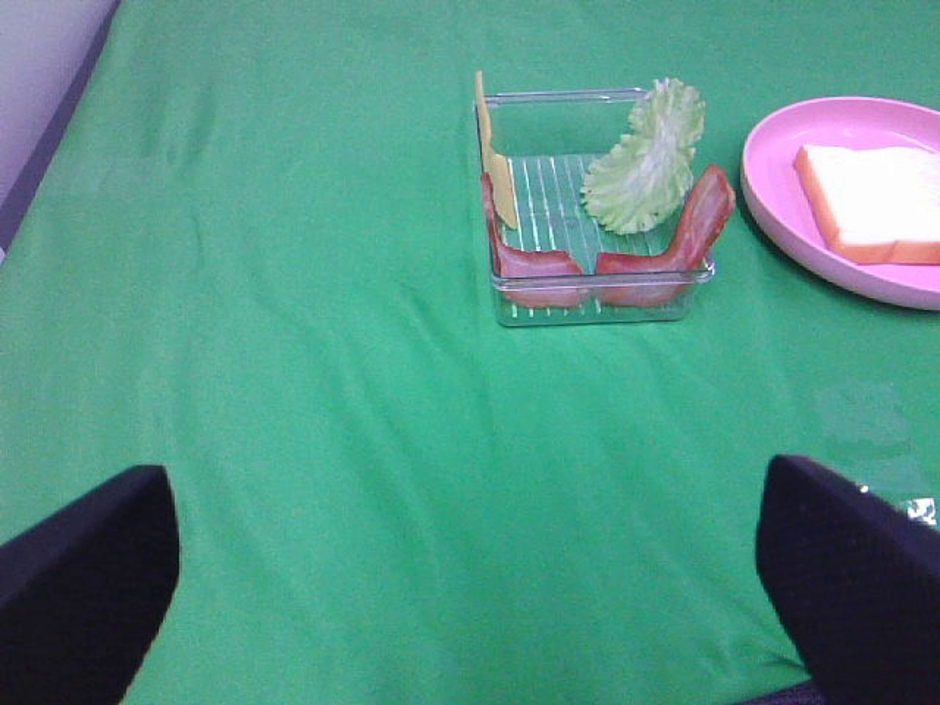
* **the green lettuce leaf near x=635, y=187 distance to camera:** 50cm
* **hand lateral shift for the green lettuce leaf near x=635, y=187:** 12cm right
